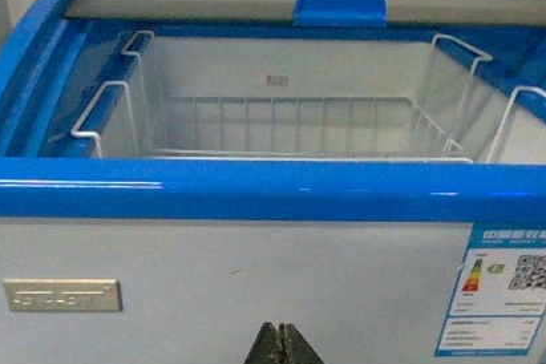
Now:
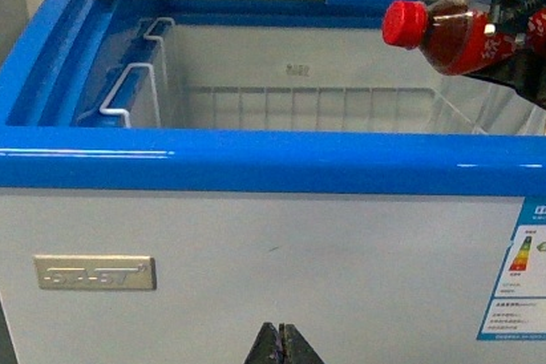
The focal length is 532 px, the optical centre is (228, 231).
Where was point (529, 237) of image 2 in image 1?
[479, 259]
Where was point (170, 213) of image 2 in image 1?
[134, 239]
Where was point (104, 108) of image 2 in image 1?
[75, 130]
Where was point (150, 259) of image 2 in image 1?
[116, 283]
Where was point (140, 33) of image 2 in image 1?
[118, 48]
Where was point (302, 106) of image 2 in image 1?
[282, 116]
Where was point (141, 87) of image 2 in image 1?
[116, 105]
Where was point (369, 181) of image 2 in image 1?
[324, 209]
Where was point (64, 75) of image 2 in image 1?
[35, 99]
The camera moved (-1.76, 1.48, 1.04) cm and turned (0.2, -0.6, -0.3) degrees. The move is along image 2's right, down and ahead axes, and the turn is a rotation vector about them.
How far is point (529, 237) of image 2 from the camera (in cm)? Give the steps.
Same point in image 1: (479, 259)
Lens distortion: small
Without the rotation = (479, 259) rotated by (-0.2, 0.6, 0.3) degrees = (486, 262)
Shift in x = 486 - 529 = -43 px
Pixels from centre = 486 - 228 = 258 px
Depth = (focal length × move right - pixels from centre × move ahead) / shift = (532 × (-1.76) - 258 × 1.04) / (-43) = (-936.32 - 268.32) / (-43) = -1204.64 / (-43) = 28.0 cm
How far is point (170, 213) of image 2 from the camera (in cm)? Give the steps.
Same point in image 1: (134, 239)
Lens distortion: small
Without the rotation = (134, 239) rotated by (-0.2, 0.6, 0.3) degrees = (140, 240)
Shift in x = 140 - 170 = -30 px
Pixels from centre = 140 - 228 = -88 px
Depth = (focal length × move right - pixels from centre × move ahead) / shift = (532 × (-1.76) - (-88) × 1.04) / (-30) = (-936.32 - (-91.52)) / (-30) = -844.8 / (-30) = 28.2 cm
